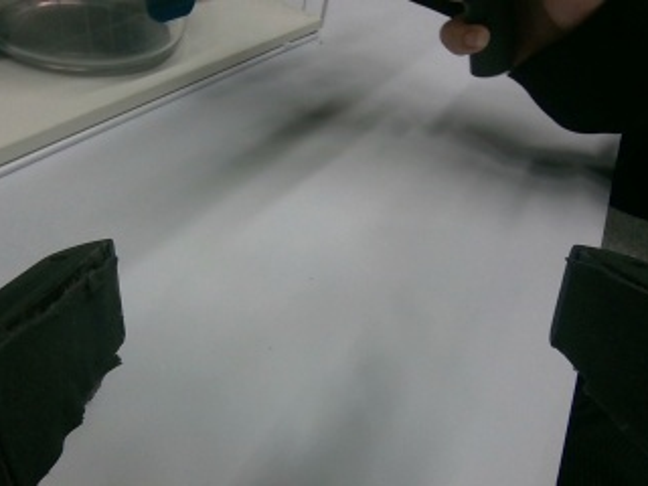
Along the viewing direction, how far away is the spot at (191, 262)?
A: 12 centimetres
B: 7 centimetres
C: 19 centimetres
C

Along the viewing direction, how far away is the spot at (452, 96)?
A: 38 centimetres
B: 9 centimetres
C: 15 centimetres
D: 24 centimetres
A

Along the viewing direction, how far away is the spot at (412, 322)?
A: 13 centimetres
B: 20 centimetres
B

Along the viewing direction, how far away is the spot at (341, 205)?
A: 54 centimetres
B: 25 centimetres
B

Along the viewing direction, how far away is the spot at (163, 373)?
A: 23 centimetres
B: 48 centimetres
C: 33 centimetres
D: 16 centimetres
D

